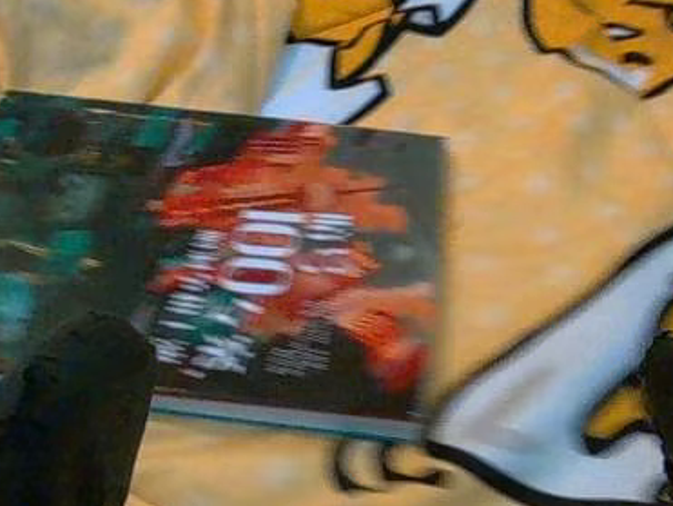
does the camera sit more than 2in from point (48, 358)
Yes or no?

yes

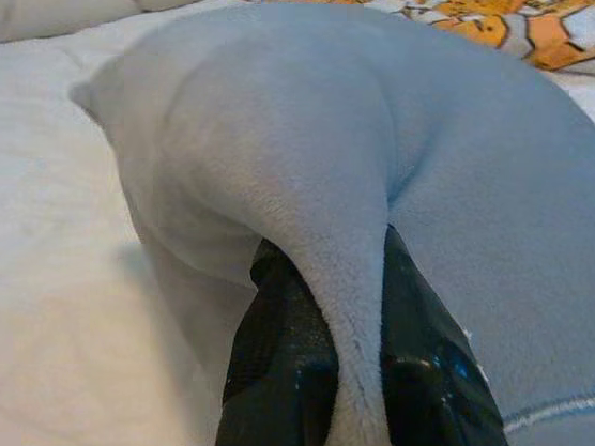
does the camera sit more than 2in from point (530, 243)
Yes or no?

yes

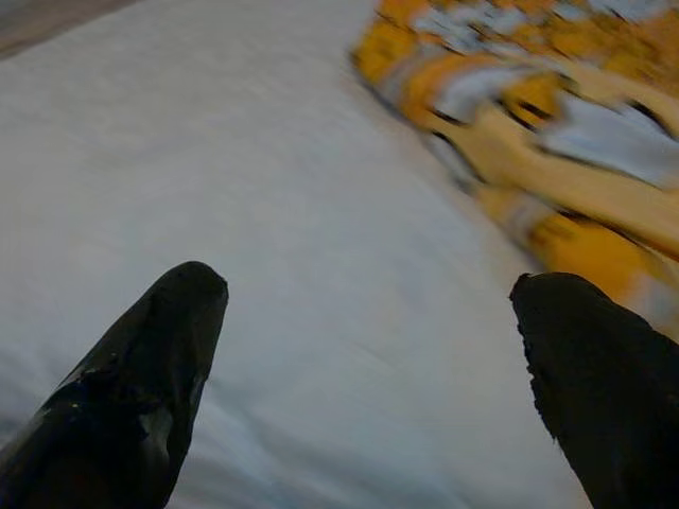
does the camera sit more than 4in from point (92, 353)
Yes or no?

no

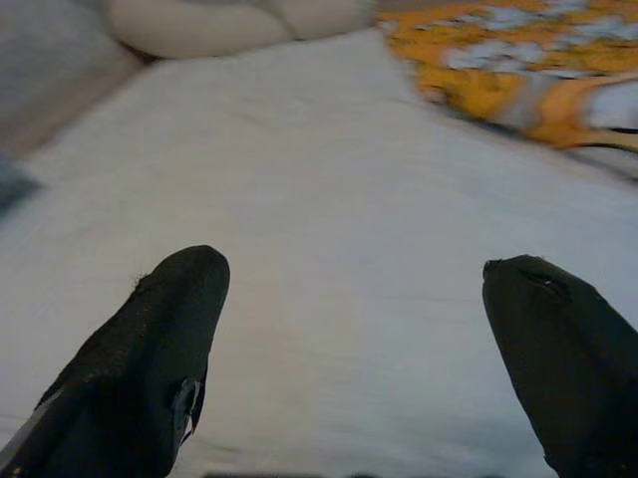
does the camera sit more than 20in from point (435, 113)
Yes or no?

yes

